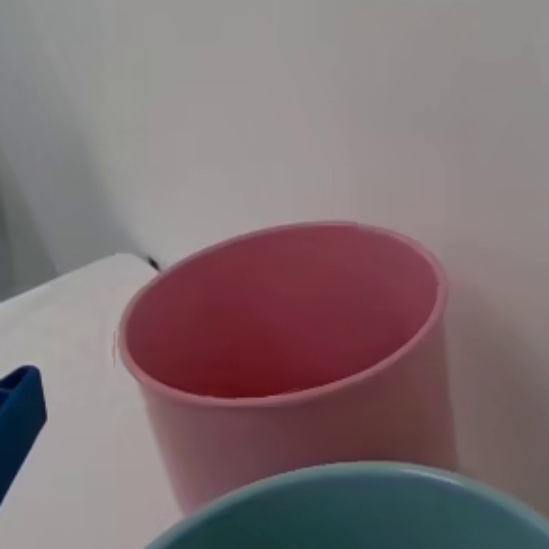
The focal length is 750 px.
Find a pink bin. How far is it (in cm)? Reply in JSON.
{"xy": [231, 364], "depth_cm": 45.4}
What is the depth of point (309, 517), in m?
0.263
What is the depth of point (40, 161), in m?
1.241
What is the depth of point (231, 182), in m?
0.671
